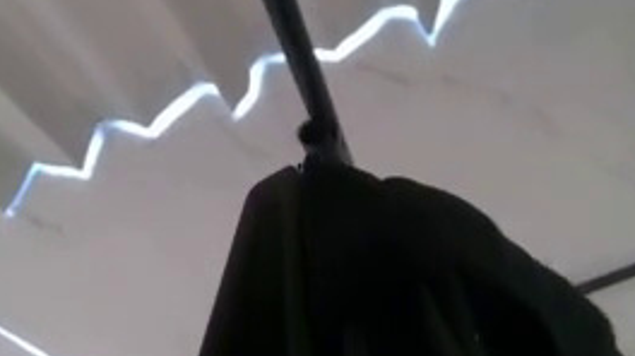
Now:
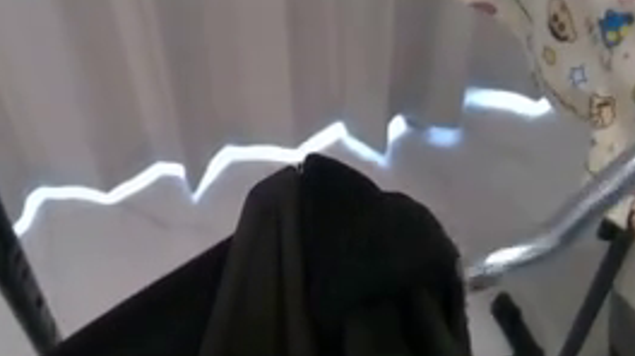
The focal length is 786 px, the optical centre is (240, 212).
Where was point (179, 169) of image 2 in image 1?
[408, 11]
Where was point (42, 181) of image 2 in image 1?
[263, 49]
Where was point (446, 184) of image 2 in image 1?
out of view
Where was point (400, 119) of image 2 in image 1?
out of view
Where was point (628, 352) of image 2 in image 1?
out of view
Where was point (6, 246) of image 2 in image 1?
[330, 136]
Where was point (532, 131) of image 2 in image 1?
out of view
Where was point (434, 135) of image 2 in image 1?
out of view
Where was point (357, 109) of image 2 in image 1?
out of view
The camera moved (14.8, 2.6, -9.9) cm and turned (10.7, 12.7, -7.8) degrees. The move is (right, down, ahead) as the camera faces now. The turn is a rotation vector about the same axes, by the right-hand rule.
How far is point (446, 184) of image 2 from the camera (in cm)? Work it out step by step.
Match in image 1: out of view, so can't triangulate
Depth by eye ≈ 167.4 cm
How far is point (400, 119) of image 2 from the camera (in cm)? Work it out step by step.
Match in image 1: out of view, so can't triangulate
Depth by eye ≈ 175.2 cm
